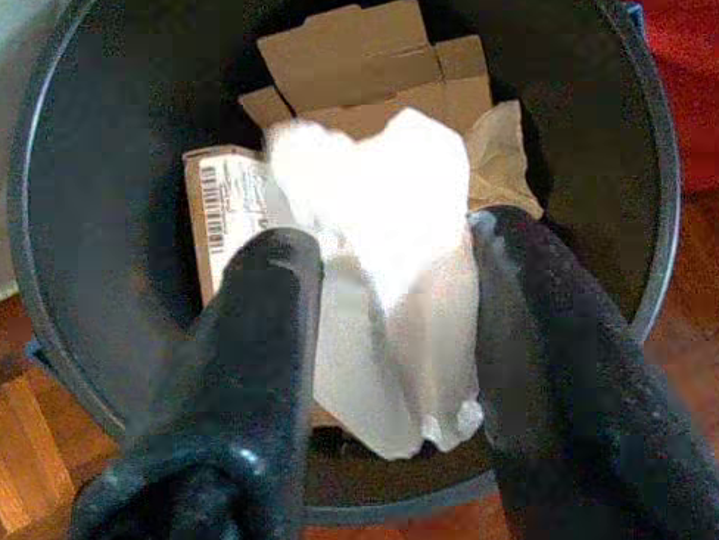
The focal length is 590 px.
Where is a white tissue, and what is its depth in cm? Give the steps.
Position in the image: (379, 198)
Edges: (366, 140), (389, 458)
Size in pixels = sqrt((389 - 366)^2 + (458 - 140)^2) = 319 px
Real size ≈ 5.9 cm
Distance = focal length * real size / size in pixels = 590 * 5.9 / 319 = 10.9 cm
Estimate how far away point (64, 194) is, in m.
0.285
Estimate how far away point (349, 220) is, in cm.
9.8
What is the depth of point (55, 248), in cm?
27.6
